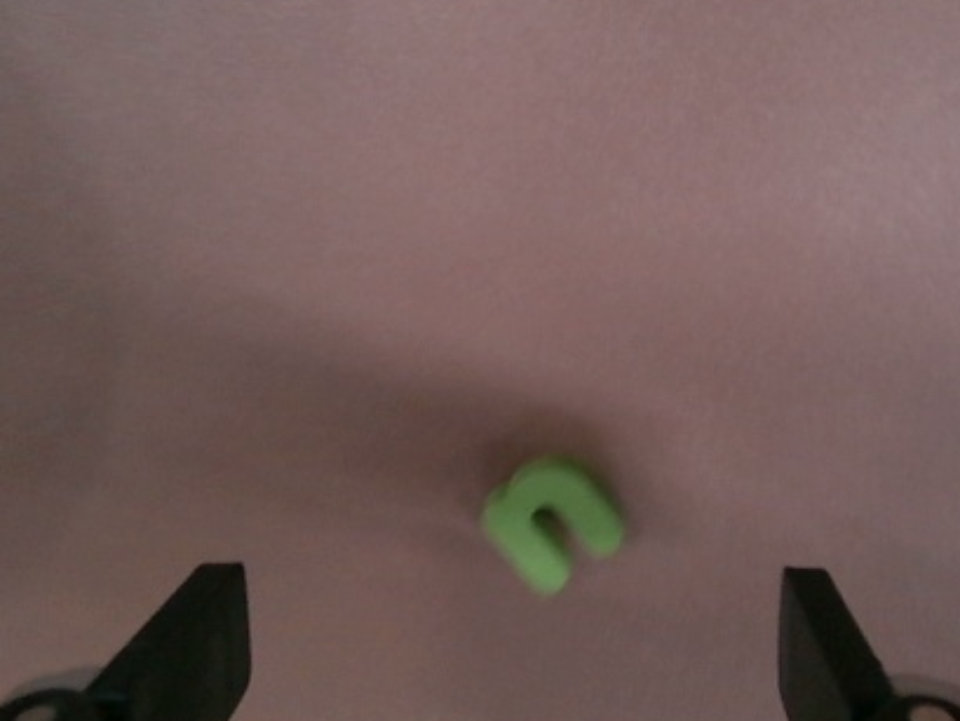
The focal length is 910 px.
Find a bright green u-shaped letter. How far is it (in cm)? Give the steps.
Pixel: (529, 529)
Edges: (507, 560), (599, 483)
Apparent size = √((599 - 507)² + (560 - 483)²) = 120 px
True size ≈ 2.6 cm
Depth = focal length · true size / apparent size = 910 · 2.6 / 120 = 19.7 cm
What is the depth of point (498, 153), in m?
0.185
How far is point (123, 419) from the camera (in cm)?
19.5
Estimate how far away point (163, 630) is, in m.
0.126
